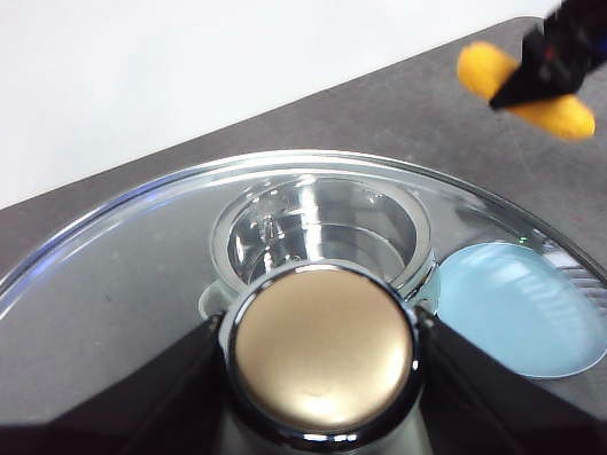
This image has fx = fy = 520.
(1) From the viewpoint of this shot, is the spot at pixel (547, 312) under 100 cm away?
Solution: Yes.
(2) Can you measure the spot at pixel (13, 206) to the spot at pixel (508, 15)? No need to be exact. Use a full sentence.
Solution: The spot at pixel (508, 15) lies at a distance from the spot at pixel (13, 206) of about 107 cm.
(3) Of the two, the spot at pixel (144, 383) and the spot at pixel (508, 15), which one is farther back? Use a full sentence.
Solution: Comparing the spot at pixel (508, 15) and the spot at pixel (144, 383), the more distant object is the spot at pixel (508, 15).
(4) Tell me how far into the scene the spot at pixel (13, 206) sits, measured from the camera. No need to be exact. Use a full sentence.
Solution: Seen from the camera, the spot at pixel (13, 206) lies at a depth of 87 cm.
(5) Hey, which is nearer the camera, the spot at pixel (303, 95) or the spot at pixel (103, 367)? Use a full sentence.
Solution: When the spot at pixel (303, 95) and the spot at pixel (103, 367) are compared by distance to the camera, the closer is the spot at pixel (103, 367).
